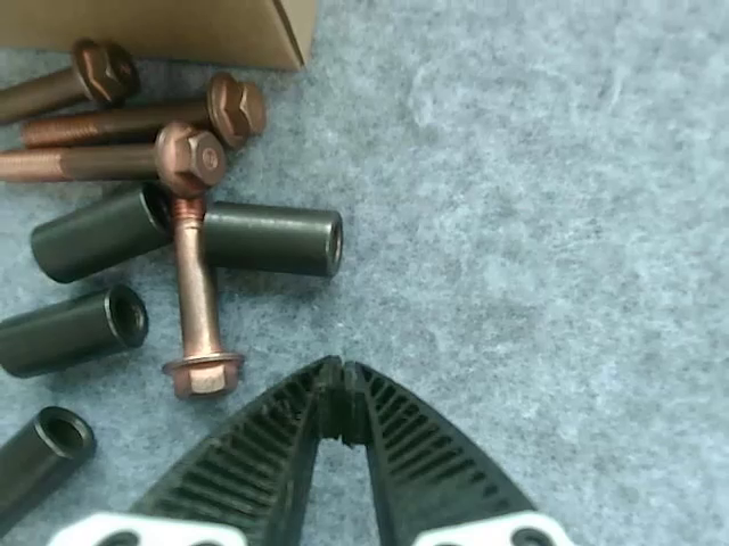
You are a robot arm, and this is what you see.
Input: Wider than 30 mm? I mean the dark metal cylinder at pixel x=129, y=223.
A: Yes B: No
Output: B
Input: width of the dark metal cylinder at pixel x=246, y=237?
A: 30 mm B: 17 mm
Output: B
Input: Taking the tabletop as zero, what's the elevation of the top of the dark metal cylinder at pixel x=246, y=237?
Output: 16 mm
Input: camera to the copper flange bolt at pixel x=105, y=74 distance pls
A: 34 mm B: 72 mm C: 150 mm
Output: C
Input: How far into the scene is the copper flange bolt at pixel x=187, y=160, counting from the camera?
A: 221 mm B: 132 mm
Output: B
